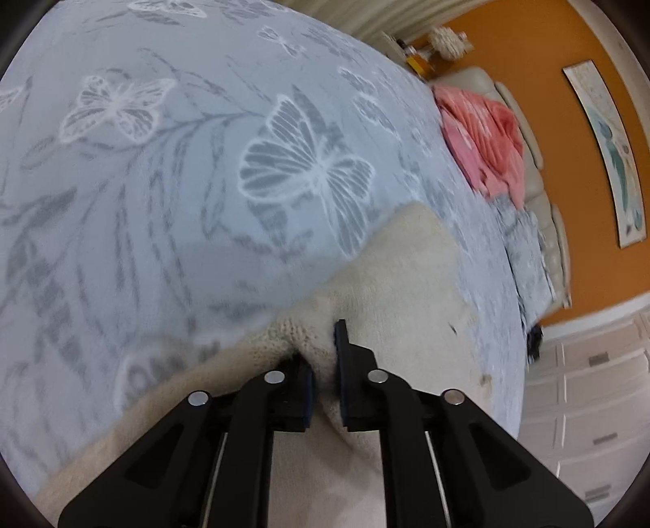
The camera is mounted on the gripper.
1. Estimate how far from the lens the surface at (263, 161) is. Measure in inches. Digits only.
5.3
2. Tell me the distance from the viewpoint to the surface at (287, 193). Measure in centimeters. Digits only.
14.2
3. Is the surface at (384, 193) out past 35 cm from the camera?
Nope.
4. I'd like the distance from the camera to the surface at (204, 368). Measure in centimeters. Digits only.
8.4
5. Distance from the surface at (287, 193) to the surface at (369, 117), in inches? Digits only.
7.7
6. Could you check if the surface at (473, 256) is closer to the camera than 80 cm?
Yep.
